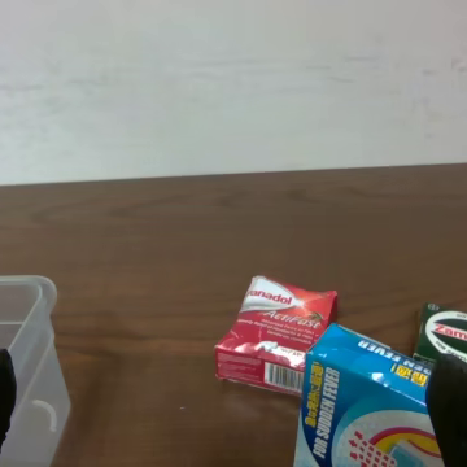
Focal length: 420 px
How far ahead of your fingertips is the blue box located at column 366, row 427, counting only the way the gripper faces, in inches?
2.3
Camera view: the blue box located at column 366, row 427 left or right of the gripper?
right
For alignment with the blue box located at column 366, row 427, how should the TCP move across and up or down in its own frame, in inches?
right 2.5 and down 3.2
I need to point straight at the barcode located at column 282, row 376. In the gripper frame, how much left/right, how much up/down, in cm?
right 4.0 and down 13.0
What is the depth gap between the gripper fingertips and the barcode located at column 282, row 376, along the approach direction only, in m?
0.140
